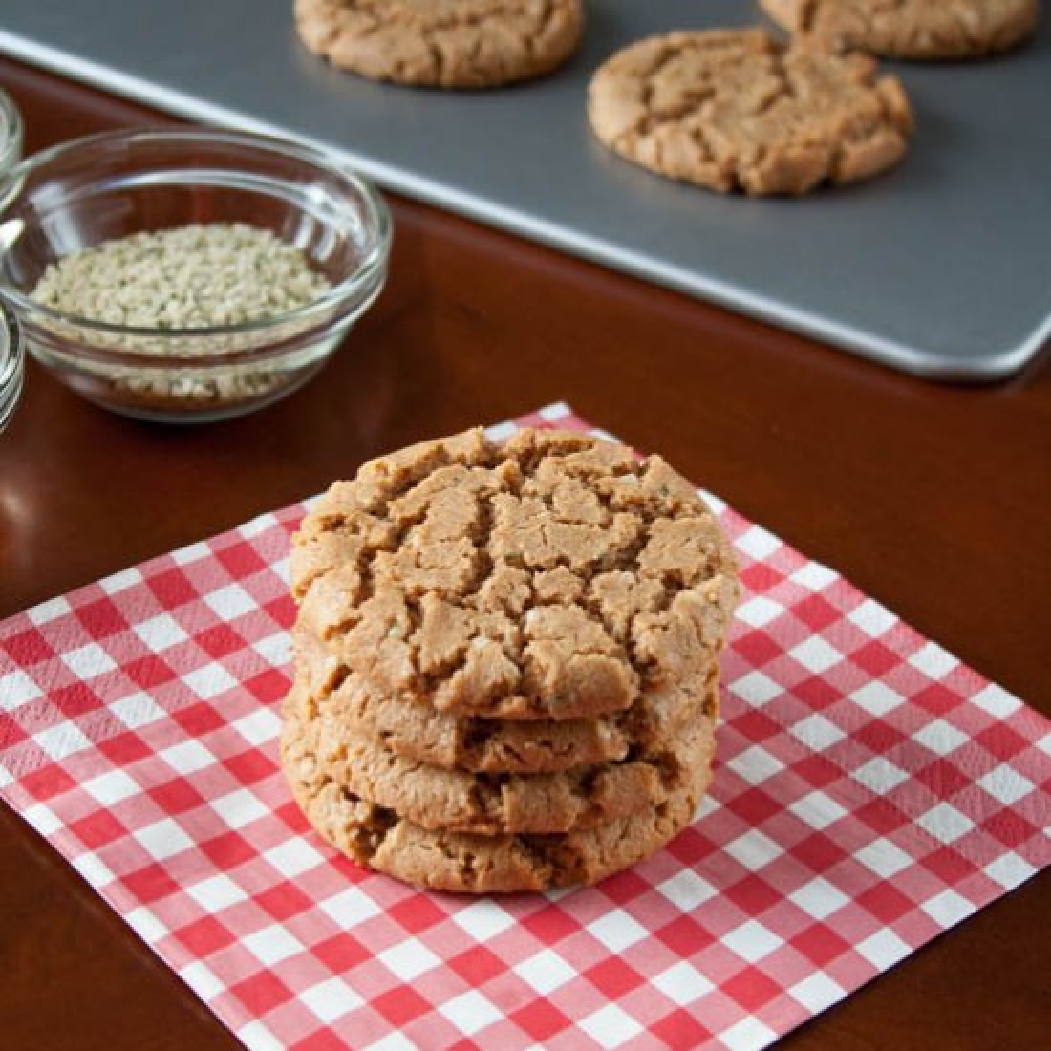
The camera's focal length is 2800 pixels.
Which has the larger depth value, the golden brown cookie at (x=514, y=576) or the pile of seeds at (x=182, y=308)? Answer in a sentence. Comparing the golden brown cookie at (x=514, y=576) with the pile of seeds at (x=182, y=308), the object at greater depth is the pile of seeds.
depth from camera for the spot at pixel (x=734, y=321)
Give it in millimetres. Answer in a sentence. In this image, the depth of the spot at pixel (x=734, y=321) is roughly 599 mm.
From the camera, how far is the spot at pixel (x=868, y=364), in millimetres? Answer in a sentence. Along the camera's viewing axis, the spot at pixel (x=868, y=364) is 586 mm out.
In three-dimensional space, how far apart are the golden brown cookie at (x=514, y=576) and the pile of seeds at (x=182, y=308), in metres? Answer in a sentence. Between the golden brown cookie at (x=514, y=576) and the pile of seeds at (x=182, y=308), the distance is 0.13 m.
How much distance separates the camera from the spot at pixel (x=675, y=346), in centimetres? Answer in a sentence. The z-distance from the camera to the spot at pixel (x=675, y=346) is 59 cm.
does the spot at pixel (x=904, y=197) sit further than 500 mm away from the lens yes
